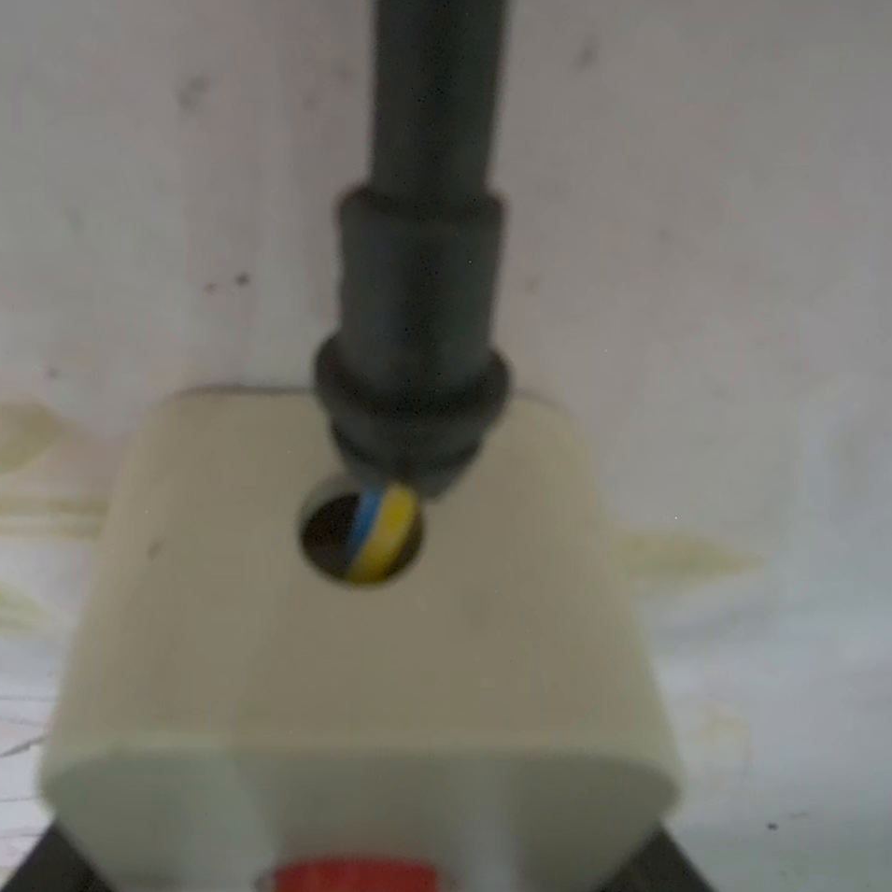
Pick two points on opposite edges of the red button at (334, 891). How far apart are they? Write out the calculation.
Physical span ≈ 1.6 cm
Opposite edges: (273, 891), (439, 891)
Span in the image = 439 − 273 = 166 px
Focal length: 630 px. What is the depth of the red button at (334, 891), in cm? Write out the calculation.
Distance = focal length × physical span ÷ span in the image = 630 × 1.6 ÷ 166 = 6.1 cm
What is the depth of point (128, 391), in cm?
6.1
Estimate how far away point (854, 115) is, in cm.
4.5
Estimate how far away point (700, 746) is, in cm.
11.6
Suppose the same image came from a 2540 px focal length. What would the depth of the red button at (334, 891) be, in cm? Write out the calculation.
Distance = focal length × physical span ÷ span in the image = 2540 × 1.6 ÷ 166 = 24.5 cm
